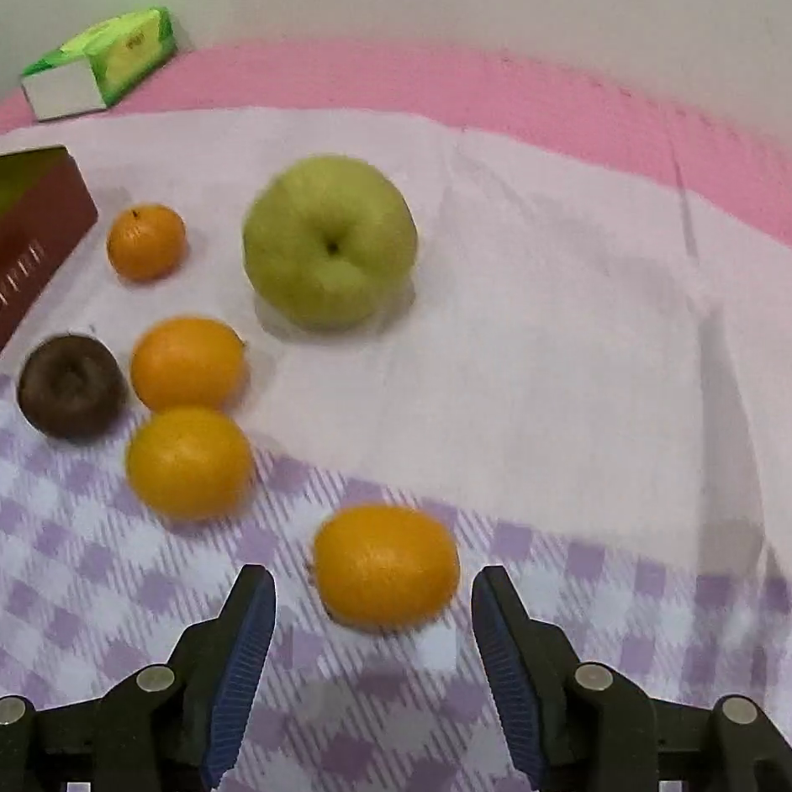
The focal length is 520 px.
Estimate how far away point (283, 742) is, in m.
0.133
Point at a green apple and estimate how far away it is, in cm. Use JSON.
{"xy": [330, 242], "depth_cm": 16.9}
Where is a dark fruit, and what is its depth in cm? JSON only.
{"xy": [71, 387], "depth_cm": 16.7}
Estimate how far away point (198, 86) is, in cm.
33.6
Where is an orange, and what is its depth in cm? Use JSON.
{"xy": [384, 566], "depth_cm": 12.9}
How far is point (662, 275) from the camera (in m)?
0.213
